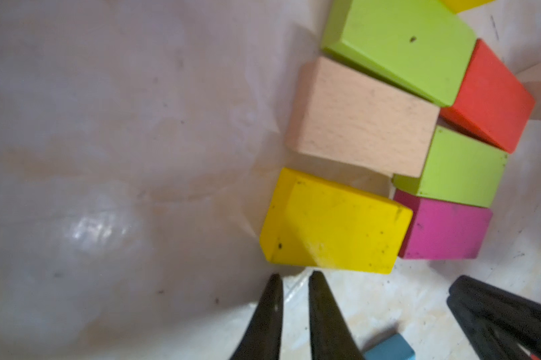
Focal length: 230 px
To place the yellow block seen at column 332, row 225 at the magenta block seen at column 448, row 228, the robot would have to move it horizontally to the right in the image.
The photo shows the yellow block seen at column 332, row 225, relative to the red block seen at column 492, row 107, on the left.
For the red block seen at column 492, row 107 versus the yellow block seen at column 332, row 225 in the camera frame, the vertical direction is up.
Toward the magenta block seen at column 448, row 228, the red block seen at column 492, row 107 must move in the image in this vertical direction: down.
